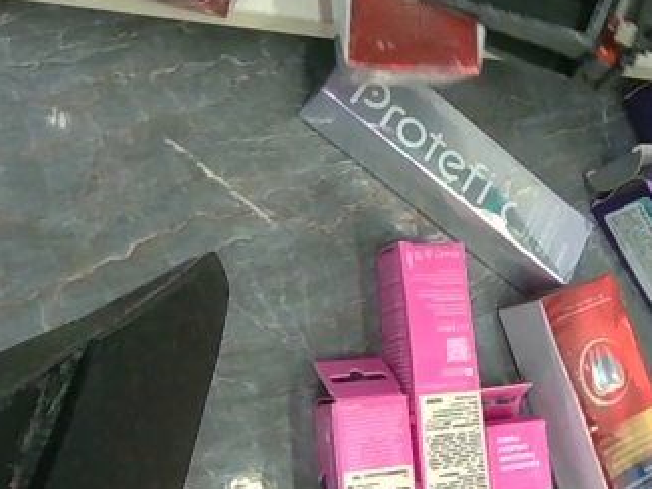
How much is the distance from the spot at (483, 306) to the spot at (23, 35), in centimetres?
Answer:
26.7 cm.
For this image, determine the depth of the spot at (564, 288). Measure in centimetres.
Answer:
41.6 cm.
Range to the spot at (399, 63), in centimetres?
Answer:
32.0 cm.
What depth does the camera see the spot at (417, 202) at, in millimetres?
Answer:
429 mm.
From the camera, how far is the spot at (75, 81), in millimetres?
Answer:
381 mm.
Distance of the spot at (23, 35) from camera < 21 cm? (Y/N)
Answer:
N.
